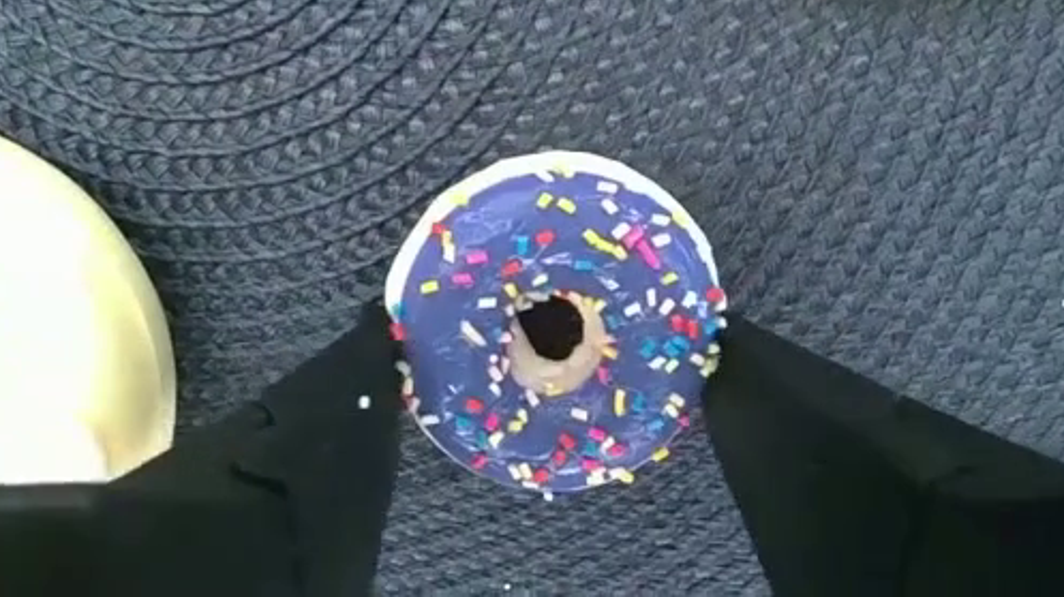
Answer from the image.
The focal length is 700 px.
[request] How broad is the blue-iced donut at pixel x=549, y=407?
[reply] 4.4 centimeters
